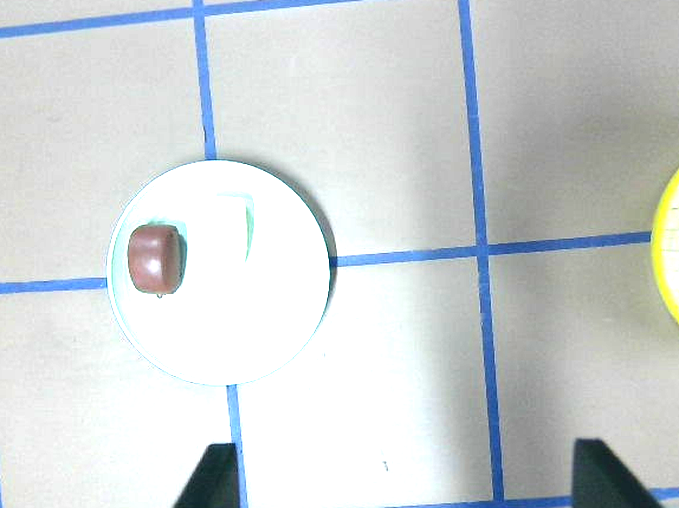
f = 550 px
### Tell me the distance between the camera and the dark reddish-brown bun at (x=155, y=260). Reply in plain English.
The dark reddish-brown bun at (x=155, y=260) is at a depth of 47.4 cm.

